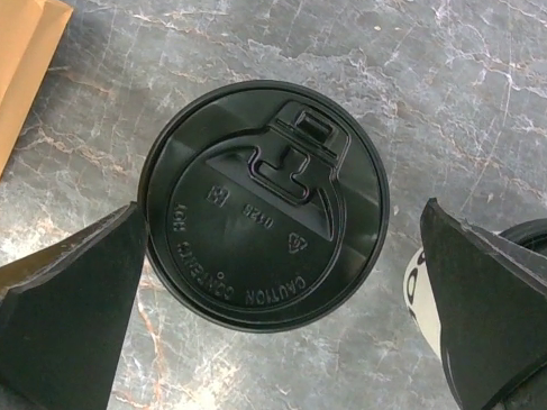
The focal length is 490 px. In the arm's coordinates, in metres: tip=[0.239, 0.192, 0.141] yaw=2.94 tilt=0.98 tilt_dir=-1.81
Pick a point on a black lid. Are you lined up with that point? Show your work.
Black lid: pixel (265, 197)
Going straight down, the gripper lands at: (281, 213)
Offset right in the picture ≈ -0.005 m
Offset up in the picture ≈ 0.005 m
Picture right, in the arm's axes = (cos(yaw), sin(yaw)) = (cos(2.94), sin(2.94)) = (-0.980, 0.200)
Picture up, in the arm's axes = (-sin(yaw), cos(yaw)) = (-0.200, -0.980)
Move = offset right × picture right + offset up × picture up = -0.005 × (-0.980, 0.200) + 0.005 × (-0.200, -0.980) = (0.004, -0.006) m
Goal = tip + move = (0.239, 0.192) + (0.004, -0.006) = (0.243, 0.186) m
Distance to move = √(0.004² + (-0.006)²) = 0.007 m
Lined up (within 0.02 m)? 0.007 < 0.02, so yes
